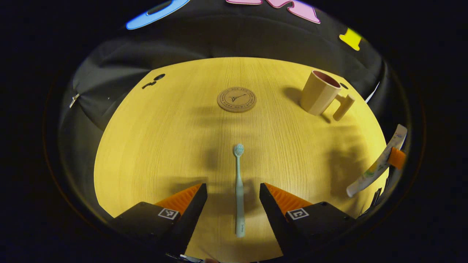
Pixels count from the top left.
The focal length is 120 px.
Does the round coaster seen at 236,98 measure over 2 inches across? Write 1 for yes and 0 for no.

1

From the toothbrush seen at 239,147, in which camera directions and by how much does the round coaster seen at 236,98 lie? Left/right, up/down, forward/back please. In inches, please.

left by 0.1 inches, up by 5.0 inches, forward by 2.8 inches

